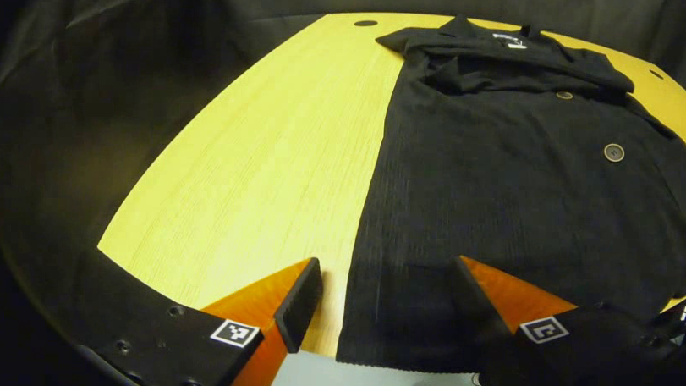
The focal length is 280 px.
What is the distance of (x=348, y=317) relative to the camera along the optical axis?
13.3 cm

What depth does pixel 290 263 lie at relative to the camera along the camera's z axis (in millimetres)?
161

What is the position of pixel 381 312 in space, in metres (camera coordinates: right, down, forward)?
(0.018, 0.075, 0.132)

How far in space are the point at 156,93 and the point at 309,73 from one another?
53.5 centimetres

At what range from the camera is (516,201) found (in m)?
0.160

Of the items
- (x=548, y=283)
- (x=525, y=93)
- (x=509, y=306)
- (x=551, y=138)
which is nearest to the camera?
(x=509, y=306)

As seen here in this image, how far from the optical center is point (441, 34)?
0.362 meters

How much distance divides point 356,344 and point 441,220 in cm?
10.1

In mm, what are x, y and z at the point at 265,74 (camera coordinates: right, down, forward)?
(-122, -192, 349)

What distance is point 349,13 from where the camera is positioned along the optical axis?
1.926ft

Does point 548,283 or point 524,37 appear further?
point 524,37

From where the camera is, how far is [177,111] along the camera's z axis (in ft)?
2.132

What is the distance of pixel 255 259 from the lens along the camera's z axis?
16.6 centimetres

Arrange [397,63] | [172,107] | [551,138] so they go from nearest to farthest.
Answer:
[551,138]
[397,63]
[172,107]

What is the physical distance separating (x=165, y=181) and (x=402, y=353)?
252 mm

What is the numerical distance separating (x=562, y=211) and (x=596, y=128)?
0.468 ft

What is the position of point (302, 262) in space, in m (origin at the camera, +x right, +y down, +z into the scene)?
(-0.023, 0.045, 0.145)

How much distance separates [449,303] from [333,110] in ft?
0.729

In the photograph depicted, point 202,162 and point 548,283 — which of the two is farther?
point 202,162

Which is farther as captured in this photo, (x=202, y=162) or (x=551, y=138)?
(x=202, y=162)

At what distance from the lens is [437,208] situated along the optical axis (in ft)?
0.556

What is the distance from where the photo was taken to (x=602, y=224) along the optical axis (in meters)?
0.127

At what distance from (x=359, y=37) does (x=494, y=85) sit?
0.299 metres
